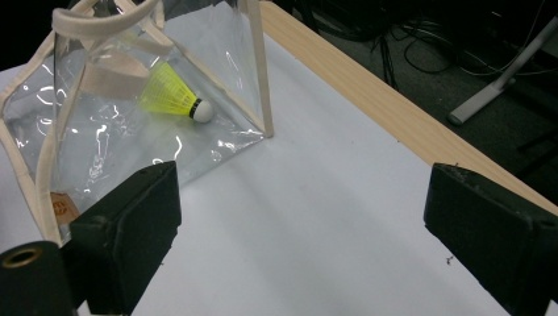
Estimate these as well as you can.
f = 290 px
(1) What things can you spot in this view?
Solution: Clear bag, shuttlecock, table, gripper jaws, cables
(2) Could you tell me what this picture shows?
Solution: A gripper's two dark jaws reach over a white tabletop where a clear plastic bag with cream trim holds a yellow shuttlecock.
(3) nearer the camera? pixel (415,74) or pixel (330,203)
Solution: Pixel (330,203).
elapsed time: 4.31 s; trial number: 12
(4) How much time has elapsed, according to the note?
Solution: 4.31 s
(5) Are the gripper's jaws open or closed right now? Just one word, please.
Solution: Open
